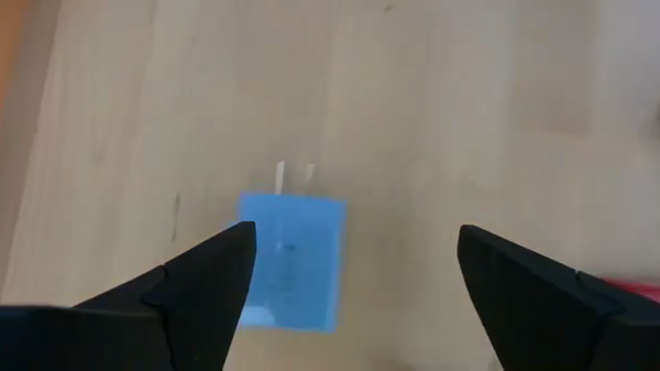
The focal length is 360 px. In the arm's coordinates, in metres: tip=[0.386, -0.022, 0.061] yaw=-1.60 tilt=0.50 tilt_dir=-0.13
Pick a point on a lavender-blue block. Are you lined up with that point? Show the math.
Lavender-blue block: at (292, 262)
Where the gripper would land: (342, 236)
Gap right in the image ≈ -0.021 m
Gap up in the image ≈ -0.011 m
Image right, in the arm's axes = (cos(yaw), sin(yaw)) = (cos(-1.60), sin(-1.60)) = (-0.029, -1.000)
Image up, in the arm's axes = (-sin(yaw), cos(yaw)) = (1.000, -0.029)
Move = gap right × image right + gap up × image up = -0.021 × (-0.029, -1.000) + (-0.011) × (1.000, -0.029) = (-0.010, 0.021) m
New position = tip + move = (0.386, -0.022) + (-0.010, 0.021) = (0.376, -0.001) m
Length of the move = √((-0.010)² + 0.021²) = 0.023 m
Lined up (within 0.02 m)? 0.023 ≥ 0.02, so no
